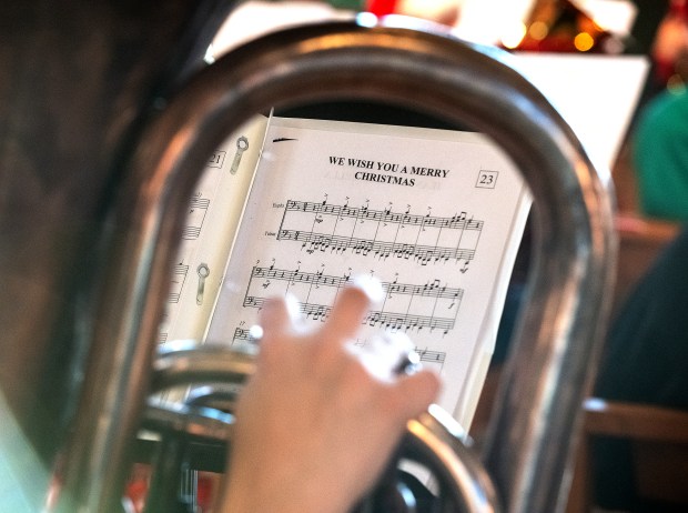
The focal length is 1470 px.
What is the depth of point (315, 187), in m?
1.17
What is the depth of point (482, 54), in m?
0.72
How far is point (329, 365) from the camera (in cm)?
74.2
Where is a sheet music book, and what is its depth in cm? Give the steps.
Location: (354, 230)
Edge pixels: (188, 223), (514, 250)
Size in the image = √((514 - 188)² + (250 - 223)²) = 327 px
True size ≈ 26.0 cm
Distance from the camera = focal length × true size / size in the image = 1470 × 26.0 / 327 = 116.9 cm
